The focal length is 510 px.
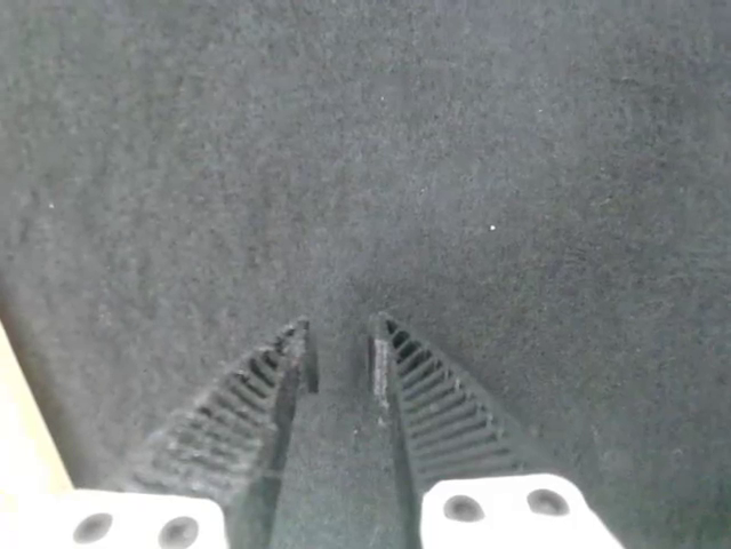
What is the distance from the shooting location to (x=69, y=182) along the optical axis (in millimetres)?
139

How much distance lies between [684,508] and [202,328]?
0.14 meters

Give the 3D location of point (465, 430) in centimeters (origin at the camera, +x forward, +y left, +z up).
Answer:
(9.4, -1.6, -2.8)

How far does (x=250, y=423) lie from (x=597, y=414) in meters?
0.10

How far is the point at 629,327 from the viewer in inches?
5.60

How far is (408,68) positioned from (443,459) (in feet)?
0.33

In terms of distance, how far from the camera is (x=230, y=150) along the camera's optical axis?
0.457 feet

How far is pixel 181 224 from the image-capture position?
5.49 inches

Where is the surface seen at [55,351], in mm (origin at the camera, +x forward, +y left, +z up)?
(139, 87, -21)

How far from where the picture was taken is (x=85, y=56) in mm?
138

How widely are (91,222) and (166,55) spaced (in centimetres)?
4.9

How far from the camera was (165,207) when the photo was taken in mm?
139

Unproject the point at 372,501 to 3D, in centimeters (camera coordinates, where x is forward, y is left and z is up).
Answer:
(14.2, 0.2, -6.2)

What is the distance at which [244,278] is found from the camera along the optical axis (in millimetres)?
140

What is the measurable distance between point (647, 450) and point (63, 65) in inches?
7.48

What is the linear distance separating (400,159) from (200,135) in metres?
0.05

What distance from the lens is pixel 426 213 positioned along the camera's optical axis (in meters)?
0.14

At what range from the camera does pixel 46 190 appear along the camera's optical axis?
0.14m
